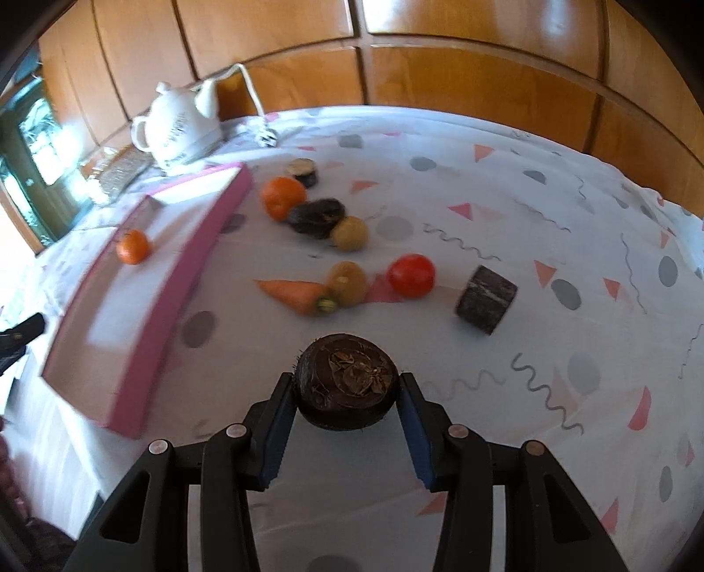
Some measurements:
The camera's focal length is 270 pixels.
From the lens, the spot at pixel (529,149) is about 27 centimeters away.
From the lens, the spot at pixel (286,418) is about 9 centimeters away.
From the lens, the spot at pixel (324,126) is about 37 centimeters away.
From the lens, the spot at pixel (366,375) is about 11 centimeters away.
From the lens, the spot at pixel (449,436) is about 7 centimeters away.
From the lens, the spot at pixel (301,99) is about 39 centimeters away.
